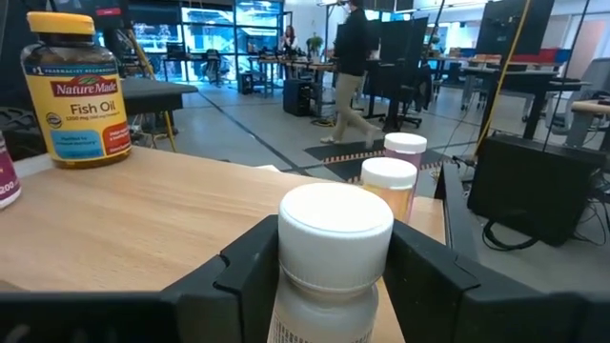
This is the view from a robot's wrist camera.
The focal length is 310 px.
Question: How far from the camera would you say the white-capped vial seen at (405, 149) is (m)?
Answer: ~0.193m.

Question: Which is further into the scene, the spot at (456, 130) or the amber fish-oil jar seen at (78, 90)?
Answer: The spot at (456, 130).

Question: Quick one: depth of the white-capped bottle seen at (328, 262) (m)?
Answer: ~0.078m.

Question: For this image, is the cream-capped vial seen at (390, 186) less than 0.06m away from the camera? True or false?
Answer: False.

